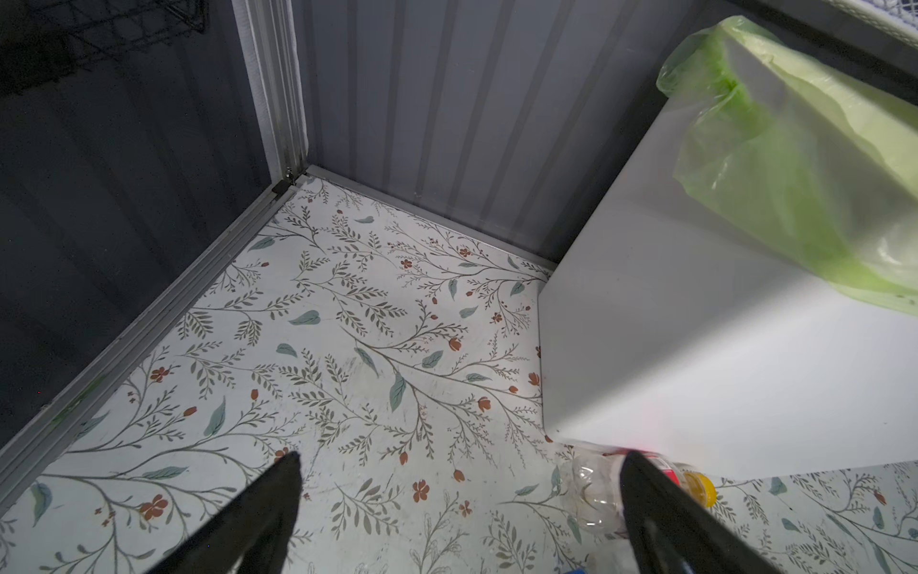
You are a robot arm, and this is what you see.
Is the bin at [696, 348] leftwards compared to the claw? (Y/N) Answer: N
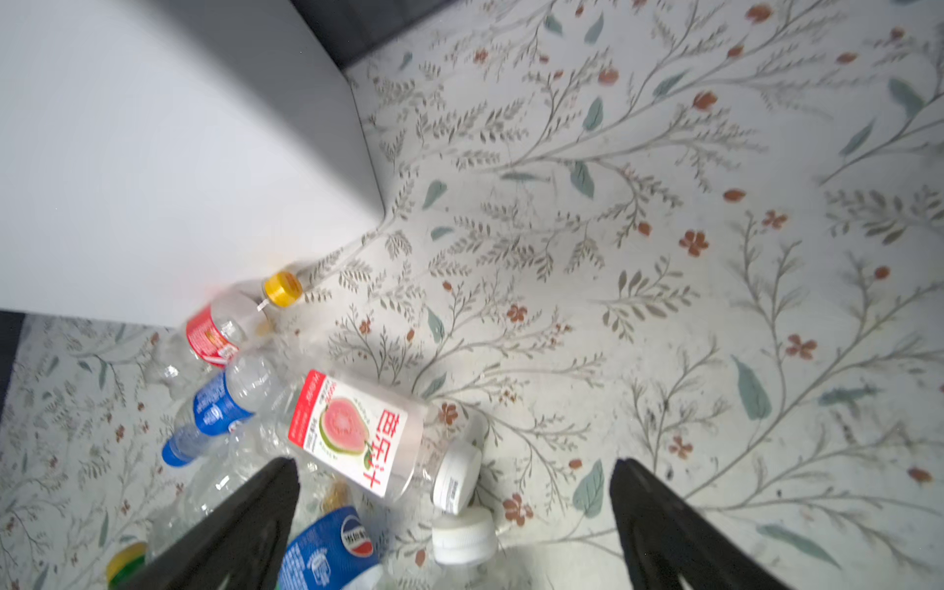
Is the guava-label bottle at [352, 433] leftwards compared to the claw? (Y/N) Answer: Y
